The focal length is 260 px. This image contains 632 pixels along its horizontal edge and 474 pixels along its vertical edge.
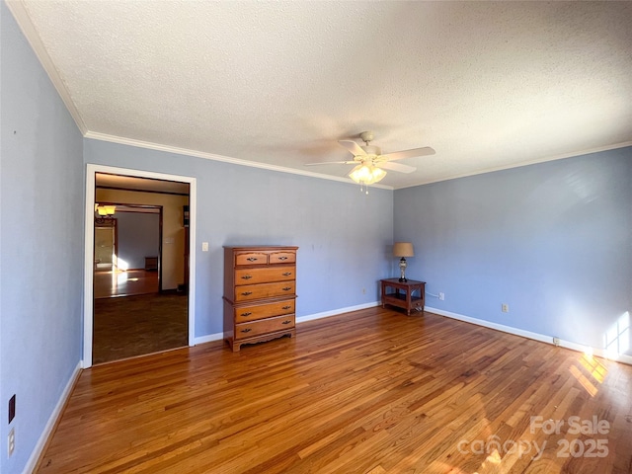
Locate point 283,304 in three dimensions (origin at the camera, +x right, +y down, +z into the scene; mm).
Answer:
(-424, 893, 3434)

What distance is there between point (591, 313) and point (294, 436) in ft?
12.2

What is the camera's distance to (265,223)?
3.84 m

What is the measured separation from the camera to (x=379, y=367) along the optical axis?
272 cm

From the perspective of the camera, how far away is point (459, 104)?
2.07 metres

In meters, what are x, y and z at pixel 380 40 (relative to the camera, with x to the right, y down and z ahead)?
(0.36, -1.08, 1.43)

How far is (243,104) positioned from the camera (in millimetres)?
2105

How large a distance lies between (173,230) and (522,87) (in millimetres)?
6961

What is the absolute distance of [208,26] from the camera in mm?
1334

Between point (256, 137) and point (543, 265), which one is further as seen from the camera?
point (543, 265)

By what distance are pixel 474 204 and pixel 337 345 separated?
3.08 meters

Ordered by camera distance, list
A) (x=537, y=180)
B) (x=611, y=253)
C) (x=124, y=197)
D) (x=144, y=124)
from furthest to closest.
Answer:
(x=124, y=197) > (x=537, y=180) > (x=611, y=253) > (x=144, y=124)

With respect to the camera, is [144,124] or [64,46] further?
[144,124]

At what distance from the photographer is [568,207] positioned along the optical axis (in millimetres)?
3260

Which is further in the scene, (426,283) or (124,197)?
(124,197)

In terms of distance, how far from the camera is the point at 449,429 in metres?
1.85

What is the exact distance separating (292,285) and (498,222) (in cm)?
319

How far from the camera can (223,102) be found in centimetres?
208

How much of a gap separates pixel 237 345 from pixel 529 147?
415 centimetres

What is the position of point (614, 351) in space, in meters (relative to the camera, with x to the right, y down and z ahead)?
(3.38, 1.29, 2.95)

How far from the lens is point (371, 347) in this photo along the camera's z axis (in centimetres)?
323

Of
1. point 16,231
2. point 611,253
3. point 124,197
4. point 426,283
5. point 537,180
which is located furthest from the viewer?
point 124,197

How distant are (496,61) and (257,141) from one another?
2.21 m
